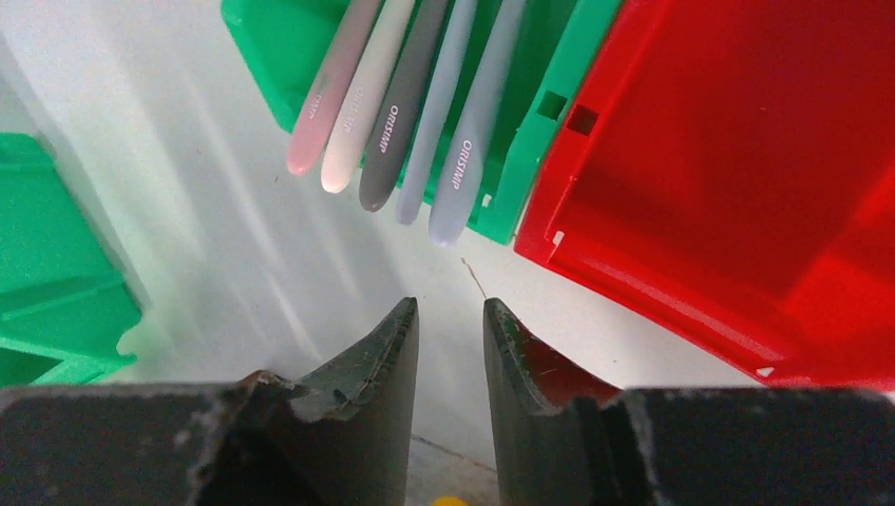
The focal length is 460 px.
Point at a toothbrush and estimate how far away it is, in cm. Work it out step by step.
Position in the image: (343, 155)
Edge pixels: (348, 88), (381, 99)
Size in pixels = √((381 − 348)² + (99 − 88)²) = 35 px
Real size ≈ 1.3 cm
Depth = focal length × real size ÷ size in pixels = 460 × 1.3 ÷ 35 = 17.1 cm
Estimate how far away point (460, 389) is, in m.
0.242
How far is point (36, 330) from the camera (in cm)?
24.4
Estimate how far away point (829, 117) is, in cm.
16.6
